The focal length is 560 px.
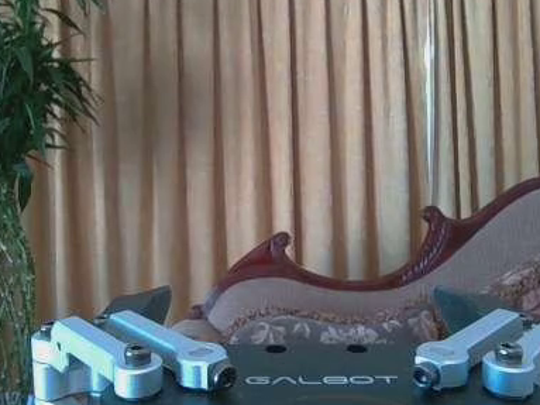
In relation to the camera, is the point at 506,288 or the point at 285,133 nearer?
the point at 506,288

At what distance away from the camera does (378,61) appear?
8.298ft

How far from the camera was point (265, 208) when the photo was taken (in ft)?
8.451

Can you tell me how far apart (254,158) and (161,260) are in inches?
25.10

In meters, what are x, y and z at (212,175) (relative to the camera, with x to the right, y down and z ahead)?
(-0.268, -0.126, 2.574)

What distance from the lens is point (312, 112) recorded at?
2.537 m

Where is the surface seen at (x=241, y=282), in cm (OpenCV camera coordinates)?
(-10.2, 28.7, 202.6)

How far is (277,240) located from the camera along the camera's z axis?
79.75 inches

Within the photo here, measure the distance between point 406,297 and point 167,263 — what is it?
114.8 cm

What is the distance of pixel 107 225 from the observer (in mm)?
2560

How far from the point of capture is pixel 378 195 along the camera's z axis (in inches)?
100.93

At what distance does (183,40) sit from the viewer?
254.1 centimetres

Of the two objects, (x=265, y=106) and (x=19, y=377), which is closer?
(x=19, y=377)

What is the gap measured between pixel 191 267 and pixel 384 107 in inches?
45.46

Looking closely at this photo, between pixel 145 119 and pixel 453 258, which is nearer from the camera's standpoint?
pixel 453 258

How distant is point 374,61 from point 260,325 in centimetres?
138.1

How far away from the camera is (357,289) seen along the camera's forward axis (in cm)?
200.9

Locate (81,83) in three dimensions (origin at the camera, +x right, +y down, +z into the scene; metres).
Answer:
(-0.715, -0.449, 2.081)

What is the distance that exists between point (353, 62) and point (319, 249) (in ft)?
2.858

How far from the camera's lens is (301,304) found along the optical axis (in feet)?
6.353

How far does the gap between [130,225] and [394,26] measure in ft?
5.002
